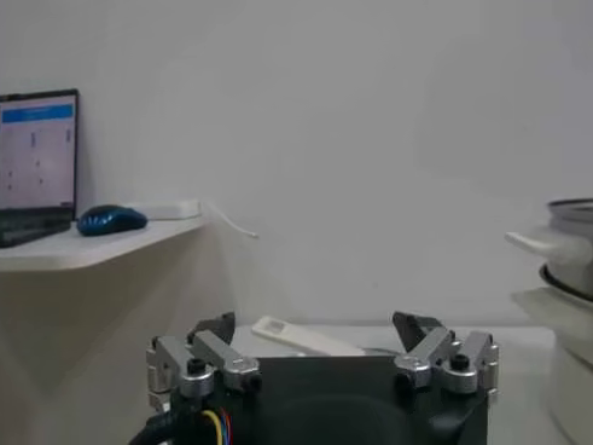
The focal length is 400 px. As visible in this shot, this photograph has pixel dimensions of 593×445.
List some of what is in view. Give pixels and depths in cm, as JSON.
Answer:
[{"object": "blue mouse", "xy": [111, 218], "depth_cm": 52.0}]

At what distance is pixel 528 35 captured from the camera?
1.989ft

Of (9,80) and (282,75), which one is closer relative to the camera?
(282,75)

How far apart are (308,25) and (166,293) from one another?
0.542m

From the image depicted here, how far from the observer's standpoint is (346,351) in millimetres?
458

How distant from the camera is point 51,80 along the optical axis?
73.6 centimetres

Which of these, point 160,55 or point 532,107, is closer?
point 532,107

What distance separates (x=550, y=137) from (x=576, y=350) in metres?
0.398

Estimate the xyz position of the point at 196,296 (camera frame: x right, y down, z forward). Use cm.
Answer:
(-19.0, 14.1, 75.2)

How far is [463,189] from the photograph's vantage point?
2.140 ft

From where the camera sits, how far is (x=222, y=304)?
74.7cm

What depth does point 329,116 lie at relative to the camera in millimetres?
669

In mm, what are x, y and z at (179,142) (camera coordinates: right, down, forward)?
(-211, -144, 714)

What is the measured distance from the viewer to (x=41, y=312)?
803mm

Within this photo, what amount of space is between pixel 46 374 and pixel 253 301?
19.13 inches

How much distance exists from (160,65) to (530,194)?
664 millimetres

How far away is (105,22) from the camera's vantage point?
0.707 metres

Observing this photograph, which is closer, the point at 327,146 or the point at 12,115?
the point at 327,146
